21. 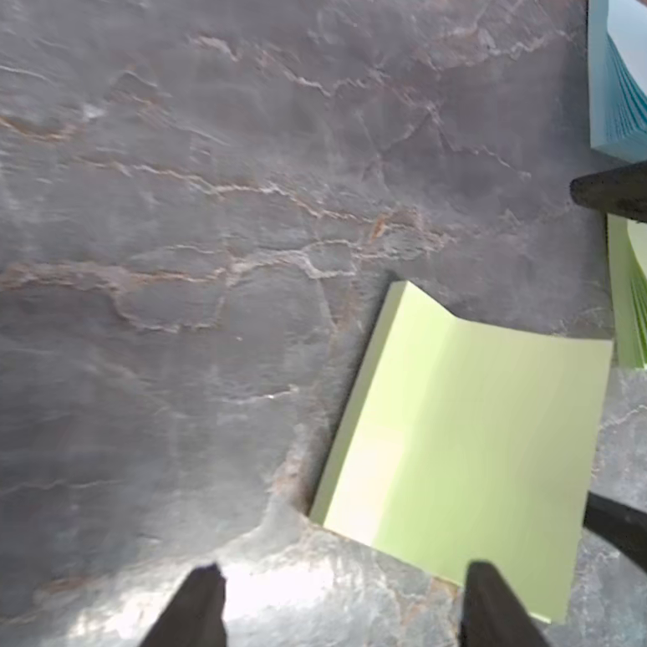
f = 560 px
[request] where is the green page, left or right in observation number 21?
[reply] right
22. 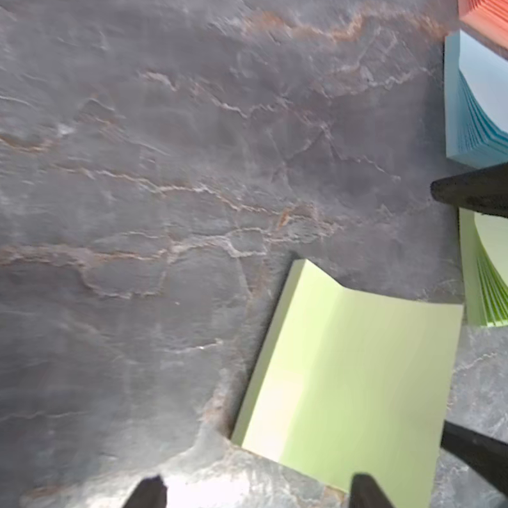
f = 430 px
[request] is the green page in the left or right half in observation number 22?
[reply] right
